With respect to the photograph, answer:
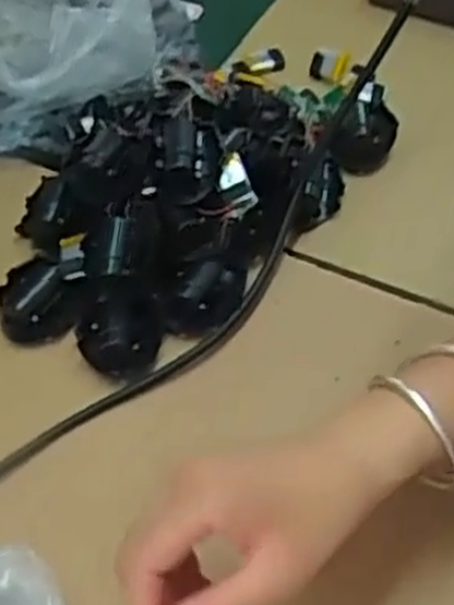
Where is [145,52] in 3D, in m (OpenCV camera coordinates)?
(-0.060, -0.177, 0.676)

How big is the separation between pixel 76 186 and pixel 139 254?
2.50 inches

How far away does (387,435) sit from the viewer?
37.5cm

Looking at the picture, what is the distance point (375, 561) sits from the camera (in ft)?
1.510

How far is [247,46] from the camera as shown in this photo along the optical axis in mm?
754

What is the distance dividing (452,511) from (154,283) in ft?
0.779

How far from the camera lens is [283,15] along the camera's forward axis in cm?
77.1

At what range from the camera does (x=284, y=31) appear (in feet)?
2.498

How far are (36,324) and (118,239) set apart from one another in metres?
0.075

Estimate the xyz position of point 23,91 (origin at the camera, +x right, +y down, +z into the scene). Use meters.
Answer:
(-0.140, -0.141, 0.630)

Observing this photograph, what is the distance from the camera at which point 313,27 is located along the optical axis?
76.4 centimetres

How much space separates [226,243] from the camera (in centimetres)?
58.0

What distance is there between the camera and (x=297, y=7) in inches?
30.79

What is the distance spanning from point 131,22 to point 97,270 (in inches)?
7.45

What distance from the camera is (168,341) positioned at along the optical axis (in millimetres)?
559

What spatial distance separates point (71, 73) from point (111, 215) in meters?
0.131

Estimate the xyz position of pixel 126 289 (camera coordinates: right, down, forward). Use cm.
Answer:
(-6.5, -0.6, 56.4)
